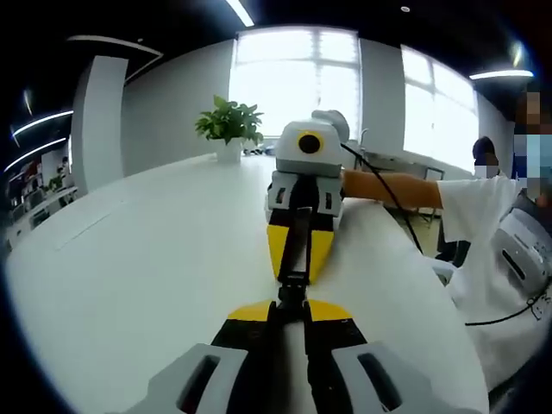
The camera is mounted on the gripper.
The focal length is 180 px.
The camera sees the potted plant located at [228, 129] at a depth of 0.798 m.
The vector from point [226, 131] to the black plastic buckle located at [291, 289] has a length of 0.862 m.
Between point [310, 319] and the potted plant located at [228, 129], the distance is 0.911 m.
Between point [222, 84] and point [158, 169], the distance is 1.814 m.
